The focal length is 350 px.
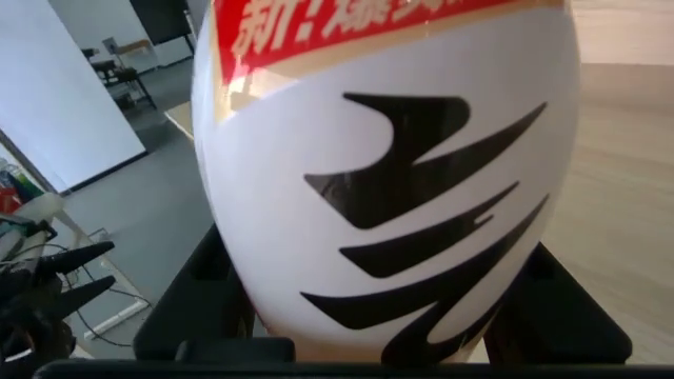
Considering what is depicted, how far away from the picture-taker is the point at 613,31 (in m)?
0.491

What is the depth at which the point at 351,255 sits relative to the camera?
60mm

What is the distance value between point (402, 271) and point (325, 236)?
1.5 cm

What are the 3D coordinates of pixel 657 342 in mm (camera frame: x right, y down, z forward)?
(188, 90, 202)

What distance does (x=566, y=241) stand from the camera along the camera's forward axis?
0.898 feet

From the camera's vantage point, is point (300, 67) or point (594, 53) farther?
point (594, 53)

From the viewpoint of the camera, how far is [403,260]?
60 mm

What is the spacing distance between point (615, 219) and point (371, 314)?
11.83 inches

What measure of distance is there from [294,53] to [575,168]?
0.370 metres

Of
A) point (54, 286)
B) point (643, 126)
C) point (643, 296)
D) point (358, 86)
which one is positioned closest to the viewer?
point (358, 86)

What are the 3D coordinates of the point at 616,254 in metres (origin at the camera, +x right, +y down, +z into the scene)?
(0.204, 0.047, 0.252)

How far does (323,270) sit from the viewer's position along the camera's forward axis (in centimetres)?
6.2

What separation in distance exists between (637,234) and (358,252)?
0.300 meters

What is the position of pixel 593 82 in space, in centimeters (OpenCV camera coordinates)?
(33.2, -14.0, 44.5)

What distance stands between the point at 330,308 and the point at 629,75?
548 mm

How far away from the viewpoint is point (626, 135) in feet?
1.143

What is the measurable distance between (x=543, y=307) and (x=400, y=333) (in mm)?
31

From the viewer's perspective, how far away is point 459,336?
0.242 ft

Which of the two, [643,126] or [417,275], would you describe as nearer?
[417,275]

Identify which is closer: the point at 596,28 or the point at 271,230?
the point at 271,230

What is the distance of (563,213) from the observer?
29.6 centimetres

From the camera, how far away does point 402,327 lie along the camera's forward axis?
6.9 cm

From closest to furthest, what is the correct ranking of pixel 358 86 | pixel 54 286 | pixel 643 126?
pixel 358 86
pixel 643 126
pixel 54 286
